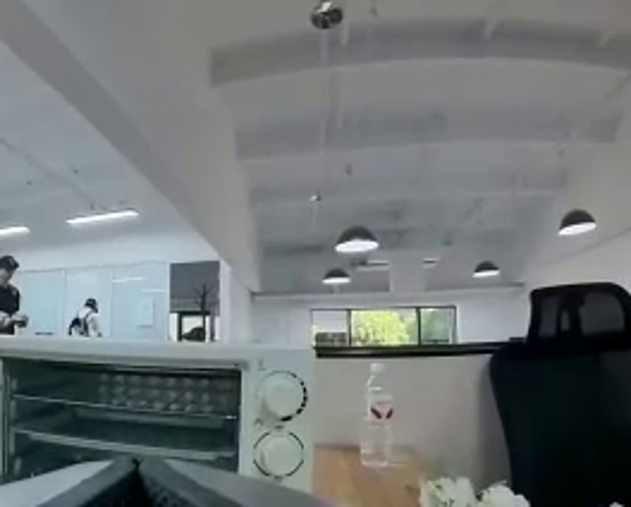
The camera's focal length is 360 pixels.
In terms of distance to the camera, between the surface at column 314, row 314 and the toaster oven near column 142, row 417 the larger belongs to the surface at column 314, row 314.
Comparing the surface at column 352, row 453 with the surface at column 103, row 37, the nearer to the camera is the surface at column 352, row 453.
Seen from the camera, the surface at column 168, row 1 lies at a depth of 2.36 meters.
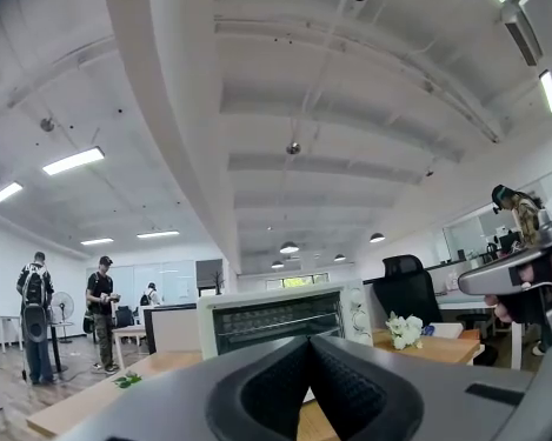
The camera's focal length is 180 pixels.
In terms of distance to the camera, between the surface at column 367, row 181 and the toaster oven near column 277, row 318 the larger belongs to the surface at column 367, row 181.
Comparing the surface at column 325, row 318 with the surface at column 278, row 124, the nearer to the camera is the surface at column 325, row 318.
Seen from the camera, the surface at column 399, row 165 lies at a depth of 3.89 meters.
